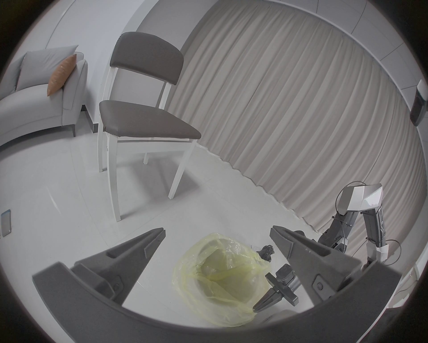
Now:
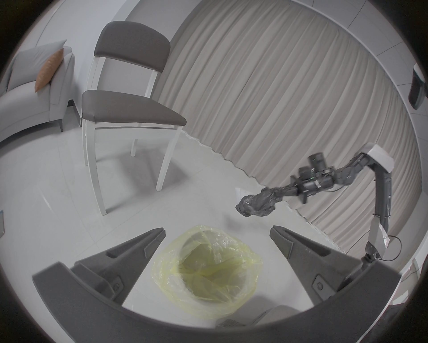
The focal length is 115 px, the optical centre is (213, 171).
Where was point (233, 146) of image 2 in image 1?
[241, 155]
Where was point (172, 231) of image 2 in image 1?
[184, 238]
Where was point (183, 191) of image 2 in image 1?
[194, 200]
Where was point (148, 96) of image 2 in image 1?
[162, 107]
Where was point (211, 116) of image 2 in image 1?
[220, 125]
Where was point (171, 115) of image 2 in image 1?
[187, 129]
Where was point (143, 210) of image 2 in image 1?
[156, 217]
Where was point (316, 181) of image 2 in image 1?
moved
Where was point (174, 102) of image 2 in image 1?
[184, 111]
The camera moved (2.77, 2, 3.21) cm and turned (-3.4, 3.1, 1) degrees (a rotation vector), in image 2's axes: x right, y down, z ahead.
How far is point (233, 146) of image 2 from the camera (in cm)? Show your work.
Match in image 1: (241, 155)
Lens distortion: small
Without the rotation = (241, 155) rotated by (3.4, -3.1, -1) degrees = (234, 148)
Shift in y = 148 − 146 = 2 px, too small to triangulate
Depth ≈ 142.8 cm
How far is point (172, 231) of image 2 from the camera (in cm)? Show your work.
Match in image 1: (184, 238)
Lens distortion: too large to triangulate
Depth ≈ 50.7 cm
